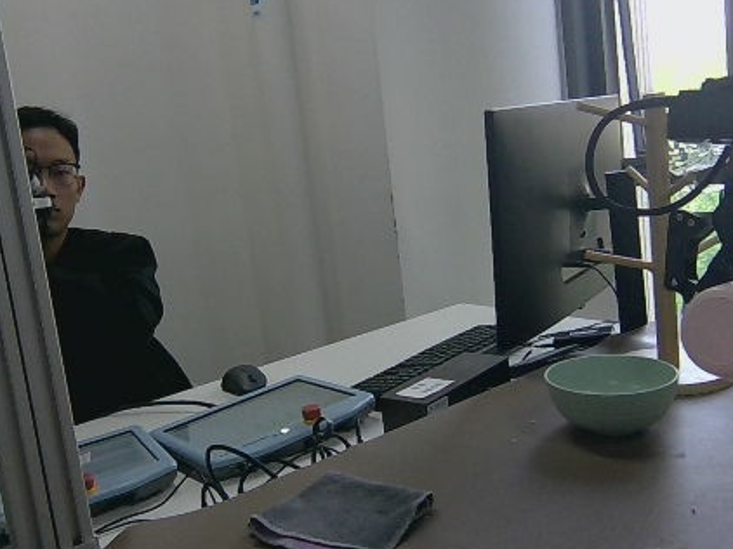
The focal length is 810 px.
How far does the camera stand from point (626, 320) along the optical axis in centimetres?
125.2

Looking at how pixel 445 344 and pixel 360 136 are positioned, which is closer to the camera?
pixel 445 344

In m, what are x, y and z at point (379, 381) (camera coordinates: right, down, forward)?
(0.022, 0.180, 1.368)

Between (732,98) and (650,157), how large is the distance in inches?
17.48

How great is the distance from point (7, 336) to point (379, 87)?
2.015 metres

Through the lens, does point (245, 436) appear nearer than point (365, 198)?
Yes

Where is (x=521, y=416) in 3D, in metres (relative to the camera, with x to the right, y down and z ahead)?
(0.176, 0.161, 0.927)

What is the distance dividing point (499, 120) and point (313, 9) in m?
1.761

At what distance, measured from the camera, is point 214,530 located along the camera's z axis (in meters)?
0.724

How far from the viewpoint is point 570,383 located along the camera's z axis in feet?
2.996

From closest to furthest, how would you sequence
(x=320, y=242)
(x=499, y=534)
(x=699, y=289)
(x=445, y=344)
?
(x=699, y=289)
(x=499, y=534)
(x=445, y=344)
(x=320, y=242)

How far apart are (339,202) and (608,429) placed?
195.7cm

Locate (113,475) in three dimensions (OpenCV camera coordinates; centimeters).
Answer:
(-33.8, 26.9, 106.8)

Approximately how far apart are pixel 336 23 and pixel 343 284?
86.0 cm

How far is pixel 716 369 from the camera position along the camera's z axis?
1.745 ft

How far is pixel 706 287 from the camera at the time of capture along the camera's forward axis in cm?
56.7

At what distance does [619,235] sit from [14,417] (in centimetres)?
89.3

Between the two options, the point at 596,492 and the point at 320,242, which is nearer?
the point at 596,492

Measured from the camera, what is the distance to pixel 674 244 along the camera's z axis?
1.957 feet

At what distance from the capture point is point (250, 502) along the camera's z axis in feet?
2.541

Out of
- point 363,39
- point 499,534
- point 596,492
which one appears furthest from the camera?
point 363,39

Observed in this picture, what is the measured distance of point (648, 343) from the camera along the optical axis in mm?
1133

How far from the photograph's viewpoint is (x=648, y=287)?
1260mm
